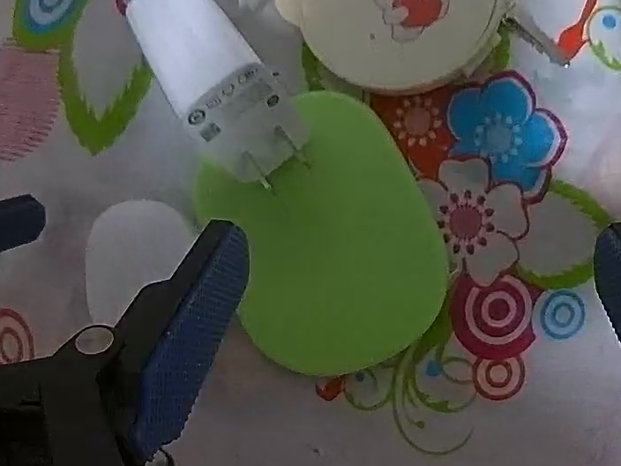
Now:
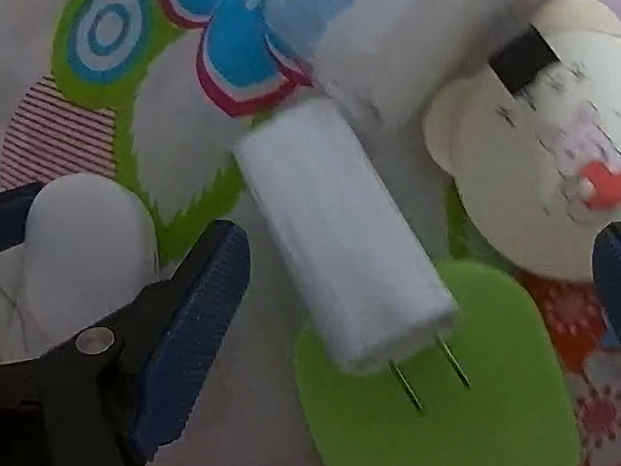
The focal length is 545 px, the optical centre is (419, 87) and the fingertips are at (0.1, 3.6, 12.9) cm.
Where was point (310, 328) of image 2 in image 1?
[203, 166]
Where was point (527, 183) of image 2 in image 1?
[355, 20]
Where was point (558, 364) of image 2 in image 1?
[412, 173]
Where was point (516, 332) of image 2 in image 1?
[368, 147]
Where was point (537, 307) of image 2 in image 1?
[384, 124]
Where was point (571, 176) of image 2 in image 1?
[388, 7]
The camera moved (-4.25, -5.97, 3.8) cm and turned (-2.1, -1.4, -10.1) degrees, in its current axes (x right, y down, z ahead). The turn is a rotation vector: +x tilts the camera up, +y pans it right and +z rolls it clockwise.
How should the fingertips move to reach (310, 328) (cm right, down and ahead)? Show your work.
Match in image 1: (203, 166)
Lens distortion: too large to triangulate
Depth ≈ 14.0 cm
Right of the camera ≈ -3.1 cm
Down from the camera ≈ 6.8 cm
Offset = (right, down, depth) − fingertips = (-3.1, 6.8, 14.0) − (0.1, 3.6, 12.9) = (-3.2, 3.2, 1.1) cm
Would the fingertips close on that exact spot? no
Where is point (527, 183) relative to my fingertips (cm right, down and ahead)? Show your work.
Match in image 1: (355, 20)
Lens distortion: small
Corrected for the turn = (355, 20) rotated by (2.1, 1.4, 10.1) degrees = (383, -9)
Parallax in y = -9 − 183 = -192 px
Pixels from centre = -9 − 87 = -96 px
Depth = (focal length × move down − pixels from centre × move ahead) / parallax = (545 × (-5.97) − (-96) × 3.8) / (-192) = (-3253.65 − (-364.8)) / (-192) = -2888.85 / (-192) = 15.0 cm
Right of the camera = (x − centre x) × depth / focal length = (527 − 419) × 15.0 / 545 = 3.0 cm
Down from the camera = (y − centre y) × depth / focal length = (183 − 87) × 15.0 / 545 = 2.6 cm
Offset = (right, down, depth) − fingertips = (3.0, 2.6, 15.0) − (0.1, 3.6, 12.9) = (2.9, -1.0, 2.1) cm
Would the fingertips close on that exact spot? no
